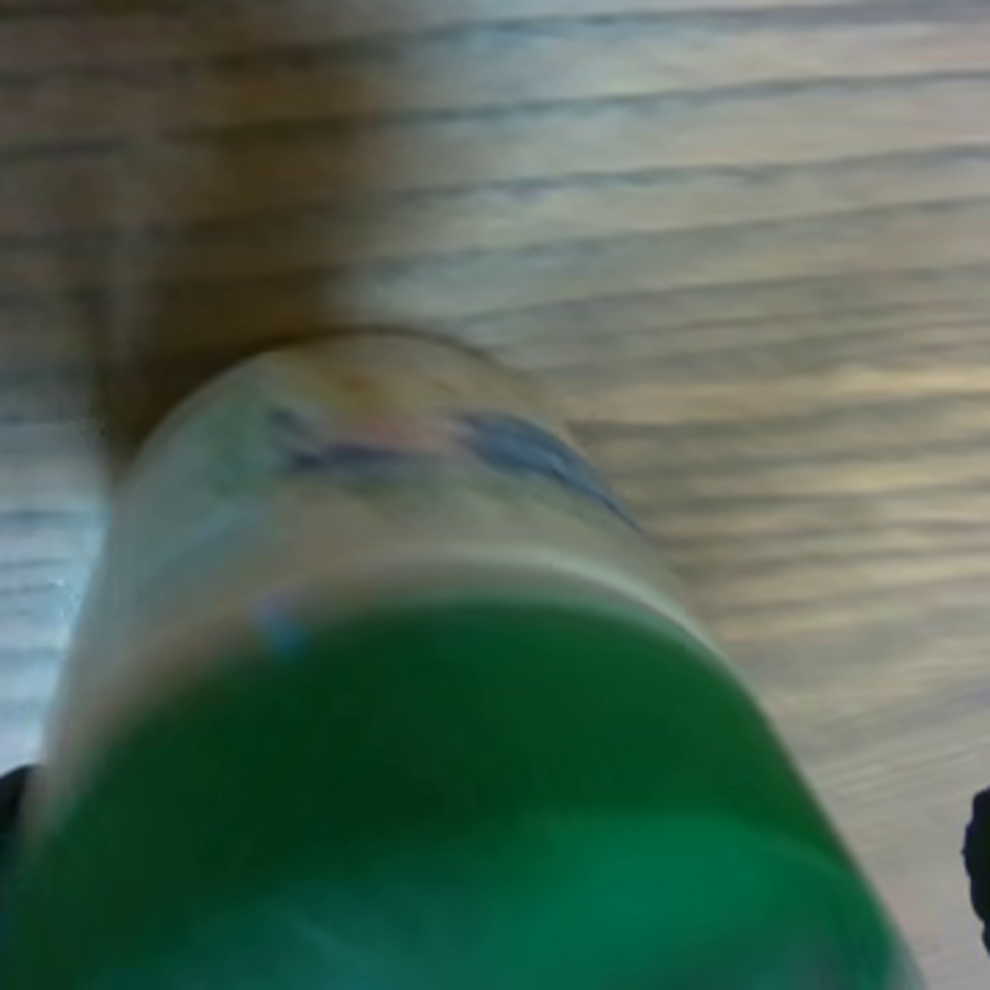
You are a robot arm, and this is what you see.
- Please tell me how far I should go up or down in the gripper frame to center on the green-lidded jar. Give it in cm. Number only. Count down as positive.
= -3.3
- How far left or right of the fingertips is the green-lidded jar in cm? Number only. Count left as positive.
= 0.7
